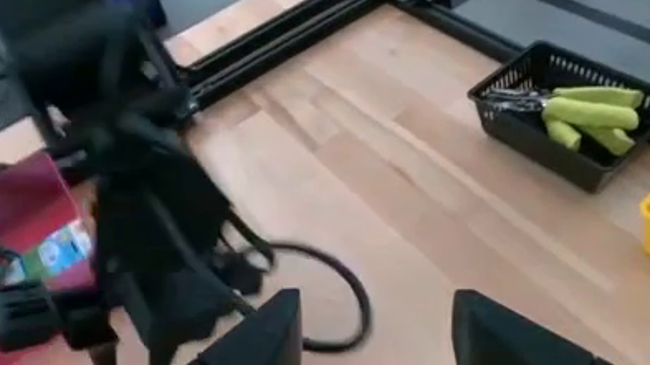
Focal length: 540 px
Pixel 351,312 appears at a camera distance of 0.45 m.
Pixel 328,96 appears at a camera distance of 0.65 m.
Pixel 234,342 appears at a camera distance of 0.08 m.
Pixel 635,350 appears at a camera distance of 0.38 m.
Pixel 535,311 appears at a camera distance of 0.42 m.
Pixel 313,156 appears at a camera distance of 0.59 m.
